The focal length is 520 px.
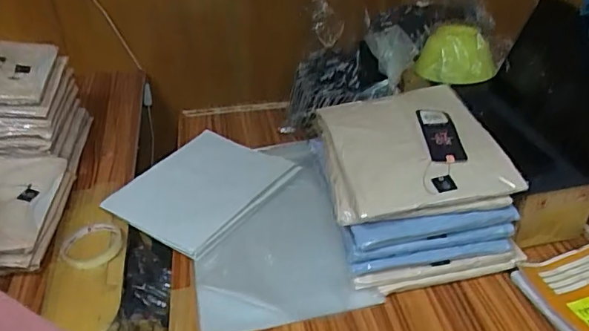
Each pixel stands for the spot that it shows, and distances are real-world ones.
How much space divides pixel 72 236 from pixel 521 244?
0.663m

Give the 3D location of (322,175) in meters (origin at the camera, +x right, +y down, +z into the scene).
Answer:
(0.042, 0.015, 0.771)

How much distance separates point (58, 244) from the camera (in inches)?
30.40

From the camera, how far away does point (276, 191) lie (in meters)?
0.850

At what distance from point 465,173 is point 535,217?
0.138m

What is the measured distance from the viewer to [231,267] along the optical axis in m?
0.701

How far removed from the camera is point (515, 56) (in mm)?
848

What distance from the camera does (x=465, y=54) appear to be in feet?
2.760

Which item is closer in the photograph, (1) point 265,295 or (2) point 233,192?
(1) point 265,295

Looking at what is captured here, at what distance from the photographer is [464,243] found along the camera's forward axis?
65.6 centimetres

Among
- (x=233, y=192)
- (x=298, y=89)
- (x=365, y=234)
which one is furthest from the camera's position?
(x=298, y=89)

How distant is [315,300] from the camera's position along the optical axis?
643 mm

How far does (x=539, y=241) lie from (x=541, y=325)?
158 millimetres

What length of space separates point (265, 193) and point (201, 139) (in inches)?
8.10

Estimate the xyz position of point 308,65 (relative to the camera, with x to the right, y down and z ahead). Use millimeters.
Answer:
(26, -192, 992)

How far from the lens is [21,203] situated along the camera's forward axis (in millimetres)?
762

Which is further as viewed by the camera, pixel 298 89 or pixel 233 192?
pixel 298 89

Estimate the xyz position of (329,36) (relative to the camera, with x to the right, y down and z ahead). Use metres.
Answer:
(0.062, -0.226, 0.906)

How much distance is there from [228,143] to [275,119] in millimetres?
166

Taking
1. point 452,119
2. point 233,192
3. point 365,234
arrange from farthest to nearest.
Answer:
point 233,192
point 452,119
point 365,234

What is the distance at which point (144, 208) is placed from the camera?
800 mm

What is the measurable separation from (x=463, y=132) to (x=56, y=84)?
27.15 inches

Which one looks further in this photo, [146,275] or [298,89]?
[298,89]
